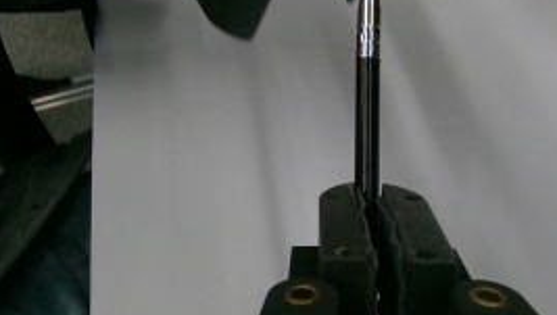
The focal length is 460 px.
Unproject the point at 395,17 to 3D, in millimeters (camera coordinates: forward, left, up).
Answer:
(267, -69, 82)

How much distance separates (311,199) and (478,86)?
0.10 m

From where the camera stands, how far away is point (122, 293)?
20.9 centimetres

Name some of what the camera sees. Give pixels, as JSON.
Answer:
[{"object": "thin brush", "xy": [366, 63]}]

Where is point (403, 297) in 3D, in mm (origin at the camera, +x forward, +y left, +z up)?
(72, -21, -23)

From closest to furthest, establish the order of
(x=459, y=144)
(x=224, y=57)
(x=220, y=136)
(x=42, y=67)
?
(x=459, y=144) → (x=220, y=136) → (x=224, y=57) → (x=42, y=67)

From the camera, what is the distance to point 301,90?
0.25m

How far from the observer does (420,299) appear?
2.79 inches

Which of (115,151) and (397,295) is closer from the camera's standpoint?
(397,295)

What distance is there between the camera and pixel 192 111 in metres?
0.26

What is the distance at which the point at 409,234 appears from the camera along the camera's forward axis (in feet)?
0.26

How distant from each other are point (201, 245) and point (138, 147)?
0.07 metres

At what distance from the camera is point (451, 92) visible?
229mm

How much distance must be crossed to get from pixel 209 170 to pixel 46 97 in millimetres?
883

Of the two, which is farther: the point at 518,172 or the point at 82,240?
the point at 82,240

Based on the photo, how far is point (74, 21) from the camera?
1.09 meters

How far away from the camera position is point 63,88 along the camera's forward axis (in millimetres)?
992

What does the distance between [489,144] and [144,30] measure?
221 mm
